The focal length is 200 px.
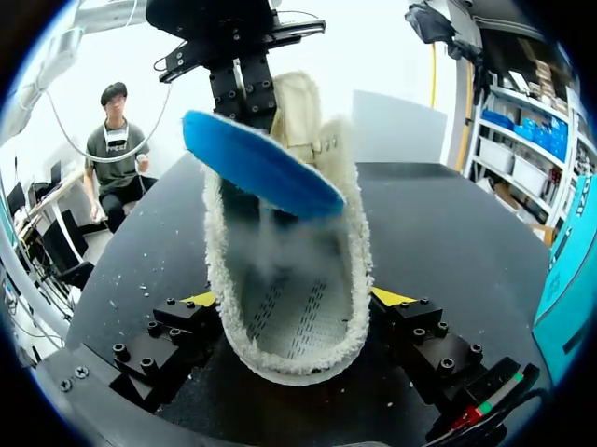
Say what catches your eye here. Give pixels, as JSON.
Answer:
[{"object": "insole", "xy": [262, 163]}, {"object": "shoe", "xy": [299, 327]}]

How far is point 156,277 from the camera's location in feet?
0.417

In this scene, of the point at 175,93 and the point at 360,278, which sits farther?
the point at 175,93

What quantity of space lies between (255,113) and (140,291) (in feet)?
0.536

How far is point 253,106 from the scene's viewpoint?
0.115 m

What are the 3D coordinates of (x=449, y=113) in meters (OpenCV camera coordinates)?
(1.567, -1.118, 1.369)

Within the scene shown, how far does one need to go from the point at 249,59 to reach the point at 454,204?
313 mm

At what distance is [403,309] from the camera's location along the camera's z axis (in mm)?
69

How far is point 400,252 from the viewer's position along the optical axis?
15.4 centimetres

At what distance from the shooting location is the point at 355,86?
1.330 metres

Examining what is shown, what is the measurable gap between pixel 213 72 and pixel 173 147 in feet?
5.356

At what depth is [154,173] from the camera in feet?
4.541

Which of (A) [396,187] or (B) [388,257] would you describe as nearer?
(B) [388,257]

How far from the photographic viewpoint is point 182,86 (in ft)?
3.462

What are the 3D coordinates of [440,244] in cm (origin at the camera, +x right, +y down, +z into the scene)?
(14.3, 2.4, 16.0)

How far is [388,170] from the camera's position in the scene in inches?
12.91

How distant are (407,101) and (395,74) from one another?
1.501 meters

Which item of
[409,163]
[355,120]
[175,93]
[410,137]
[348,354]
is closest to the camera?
[348,354]
